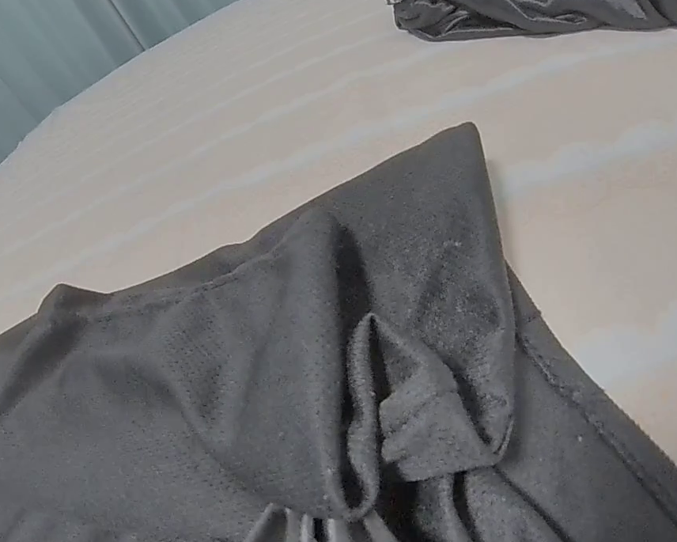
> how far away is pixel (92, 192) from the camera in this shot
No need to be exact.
That's 0.33 metres.
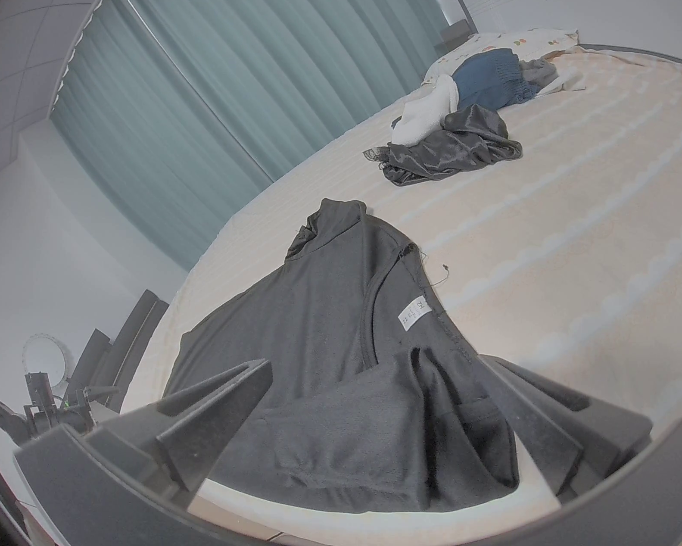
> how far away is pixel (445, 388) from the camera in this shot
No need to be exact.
That's 0.14 metres.
